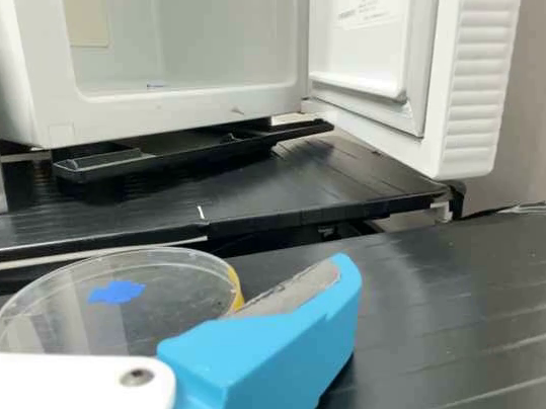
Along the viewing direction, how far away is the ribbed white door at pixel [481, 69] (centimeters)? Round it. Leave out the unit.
23
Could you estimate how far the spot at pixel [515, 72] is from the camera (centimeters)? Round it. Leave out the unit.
36
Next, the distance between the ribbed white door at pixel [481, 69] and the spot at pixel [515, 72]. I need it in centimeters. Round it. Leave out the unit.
16
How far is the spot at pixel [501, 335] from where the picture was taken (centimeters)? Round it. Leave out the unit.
16
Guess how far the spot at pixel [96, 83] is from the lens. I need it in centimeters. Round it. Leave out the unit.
65
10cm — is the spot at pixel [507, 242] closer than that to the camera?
no
